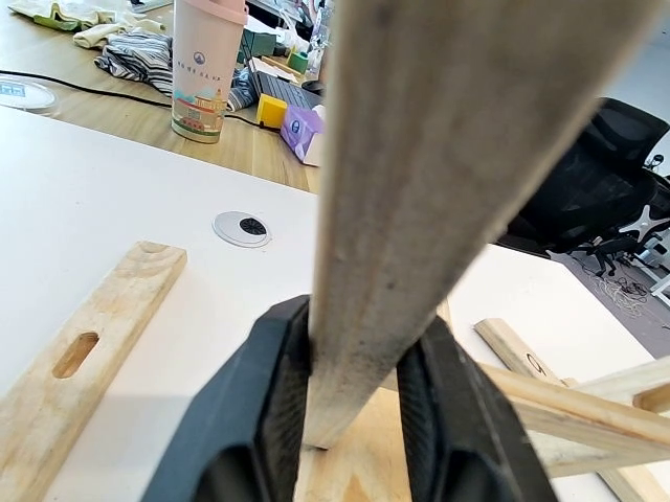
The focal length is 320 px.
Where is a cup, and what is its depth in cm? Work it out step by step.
Location: (207, 63)
Edge pixels: (172, 69), (232, 72)
Span in pixels = √((232 − 172)² + (72 − 69)²) = 60 px
Physical span ≈ 7.3 cm
Distance = focal length × physical span / span in pixels = 320 × 7.3 / 60 = 38.9 cm
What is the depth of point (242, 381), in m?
0.061
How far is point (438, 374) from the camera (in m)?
0.062
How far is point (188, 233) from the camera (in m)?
0.254
